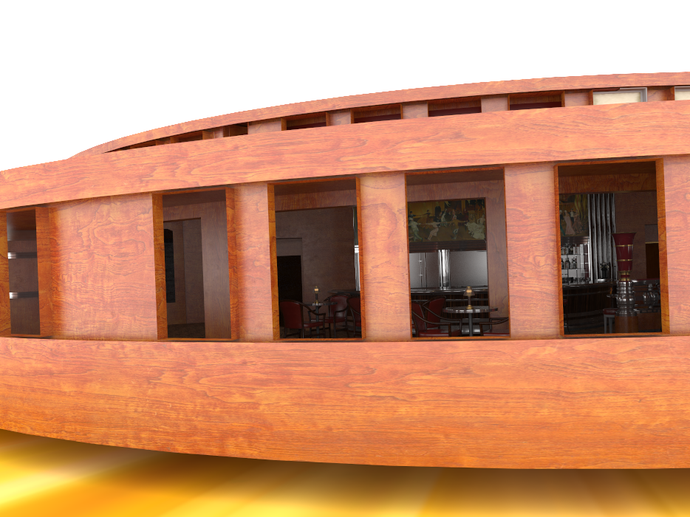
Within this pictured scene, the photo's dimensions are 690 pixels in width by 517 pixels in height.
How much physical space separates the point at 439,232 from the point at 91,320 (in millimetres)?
11871

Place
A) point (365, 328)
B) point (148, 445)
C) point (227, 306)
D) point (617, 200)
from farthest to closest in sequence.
point (617, 200)
point (227, 306)
point (148, 445)
point (365, 328)

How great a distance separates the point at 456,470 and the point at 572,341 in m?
2.20

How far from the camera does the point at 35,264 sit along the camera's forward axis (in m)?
13.5

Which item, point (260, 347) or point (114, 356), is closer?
point (260, 347)

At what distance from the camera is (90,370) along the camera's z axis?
22.0 feet

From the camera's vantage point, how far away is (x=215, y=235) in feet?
30.6

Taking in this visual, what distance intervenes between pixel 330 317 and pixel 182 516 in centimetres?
507

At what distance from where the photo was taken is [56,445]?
8.35 meters

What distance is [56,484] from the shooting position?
6778 millimetres

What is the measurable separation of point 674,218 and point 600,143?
919mm

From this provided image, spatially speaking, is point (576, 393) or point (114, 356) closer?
point (576, 393)

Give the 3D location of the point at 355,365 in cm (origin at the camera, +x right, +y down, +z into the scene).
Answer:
(9, 93, 569)

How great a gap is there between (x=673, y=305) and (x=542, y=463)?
5.64ft

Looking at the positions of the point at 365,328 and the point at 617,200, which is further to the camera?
the point at 617,200

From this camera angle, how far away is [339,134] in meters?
5.73

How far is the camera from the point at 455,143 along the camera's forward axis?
552 centimetres

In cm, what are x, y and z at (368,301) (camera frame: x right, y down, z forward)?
(21, 39, 589)

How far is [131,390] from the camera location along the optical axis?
21.2ft

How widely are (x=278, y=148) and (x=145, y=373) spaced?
8.40ft

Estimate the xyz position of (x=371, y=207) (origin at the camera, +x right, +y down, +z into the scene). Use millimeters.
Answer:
(241, -453, 5880)

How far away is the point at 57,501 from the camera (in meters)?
6.26

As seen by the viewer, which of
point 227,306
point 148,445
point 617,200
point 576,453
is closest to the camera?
point 576,453
